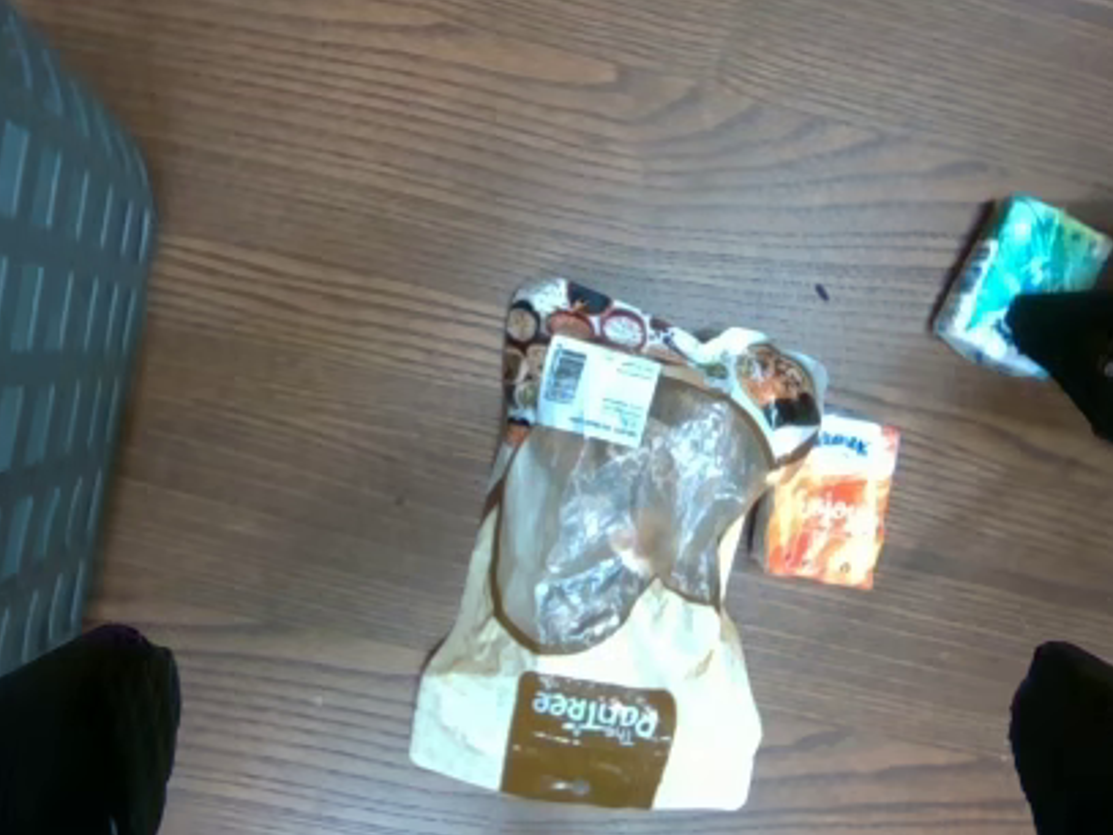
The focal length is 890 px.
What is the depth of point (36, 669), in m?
0.079
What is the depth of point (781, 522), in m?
0.389
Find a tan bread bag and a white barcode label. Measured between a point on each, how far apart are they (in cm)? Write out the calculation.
Tan bread bag: pixel (587, 702), depth ≈ 37.4 cm
White barcode label: pixel (598, 383), depth ≈ 38.0 cm
Offset across the image ≈ 13.5 cm
Depth offset = 38.0 - 37.4 = 0.6 cm
Straight-line distance = √(offset across the image² + depth offset²) = √(13.5² + 0.6²) = 13.5 cm
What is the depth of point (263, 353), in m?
0.394
